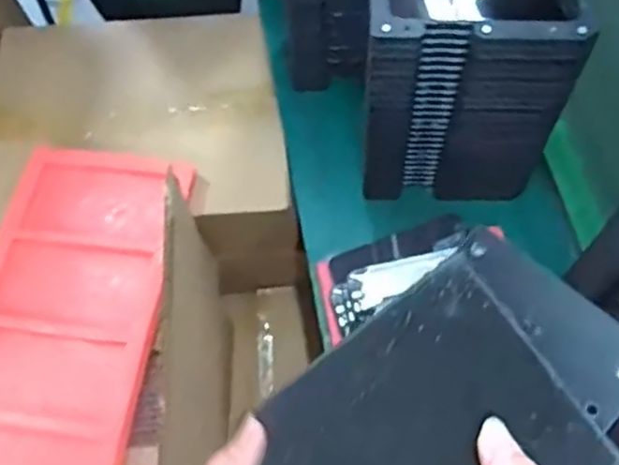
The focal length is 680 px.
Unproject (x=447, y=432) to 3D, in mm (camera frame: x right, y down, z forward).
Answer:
(66, 96, 330)

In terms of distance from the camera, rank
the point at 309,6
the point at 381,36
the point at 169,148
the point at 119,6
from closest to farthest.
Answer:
the point at 381,36, the point at 309,6, the point at 169,148, the point at 119,6

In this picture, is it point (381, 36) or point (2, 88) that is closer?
point (381, 36)

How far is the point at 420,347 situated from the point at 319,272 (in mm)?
418

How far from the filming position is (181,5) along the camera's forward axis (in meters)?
1.030

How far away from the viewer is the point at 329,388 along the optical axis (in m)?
0.357

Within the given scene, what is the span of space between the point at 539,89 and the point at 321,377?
381 millimetres

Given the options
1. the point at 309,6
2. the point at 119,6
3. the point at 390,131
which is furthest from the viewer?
the point at 119,6

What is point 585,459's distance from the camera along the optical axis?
298 millimetres

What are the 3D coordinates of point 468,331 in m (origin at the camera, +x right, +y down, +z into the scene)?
(0.080, 0.049, 0.340)

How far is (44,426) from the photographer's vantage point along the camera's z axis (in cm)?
74.8

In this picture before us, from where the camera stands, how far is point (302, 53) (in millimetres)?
826

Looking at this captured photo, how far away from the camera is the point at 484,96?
2.048 ft

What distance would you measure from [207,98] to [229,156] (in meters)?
0.085

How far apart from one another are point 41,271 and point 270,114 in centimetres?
35.9

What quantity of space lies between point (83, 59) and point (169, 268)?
0.444m

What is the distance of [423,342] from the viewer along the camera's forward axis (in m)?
0.348

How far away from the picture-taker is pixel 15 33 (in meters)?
1.031

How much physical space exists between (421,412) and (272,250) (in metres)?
0.599

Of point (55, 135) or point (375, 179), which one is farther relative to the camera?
point (55, 135)

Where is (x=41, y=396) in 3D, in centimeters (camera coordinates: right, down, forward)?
(-28.5, 17.3, 75.4)

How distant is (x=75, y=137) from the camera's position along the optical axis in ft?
3.080

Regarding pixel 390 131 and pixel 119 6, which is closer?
pixel 390 131
